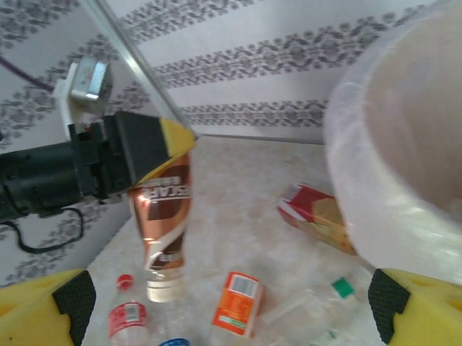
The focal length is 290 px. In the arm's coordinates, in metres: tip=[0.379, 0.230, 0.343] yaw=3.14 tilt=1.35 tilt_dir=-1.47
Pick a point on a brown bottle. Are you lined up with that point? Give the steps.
Brown bottle: at (165, 231)
Spot straight below the gripper: below the picture
Error right in the picture ≈ -0.100 m
Error up in the picture ≈ 0.114 m
Picture right, in the arm's axes = (cos(yaw), sin(yaw)) = (cos(3.14), sin(3.14)) = (-1.000, 0.002)
Picture up, in the arm's axes = (-sin(yaw), cos(yaw)) = (-0.002, -1.000)
Move = error right × picture right + error up × picture up = -0.100 × (-1.000, 0.002) + 0.114 × (-0.002, -1.000) = (0.100, -0.114) m
Target = tip + move = (0.379, 0.230) + (0.100, -0.114) = (0.479, 0.116) m
Length of the move = √(0.100² + (-0.114)²) = 0.152 m
Lined up (within 0.02 m)? 0.152 ≥ 0.02, so no
